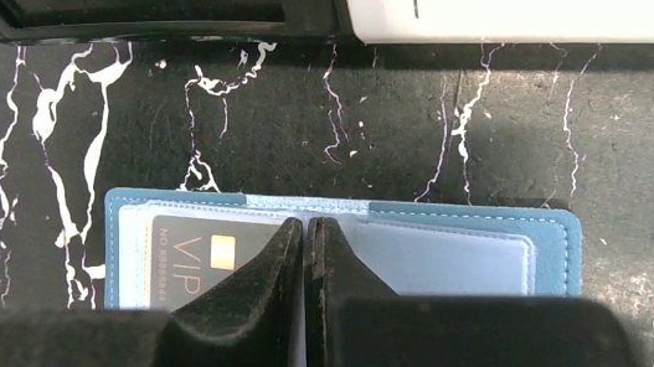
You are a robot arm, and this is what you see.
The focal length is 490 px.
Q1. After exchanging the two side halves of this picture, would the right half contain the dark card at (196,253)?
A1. yes

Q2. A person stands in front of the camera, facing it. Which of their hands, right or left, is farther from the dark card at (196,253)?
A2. left

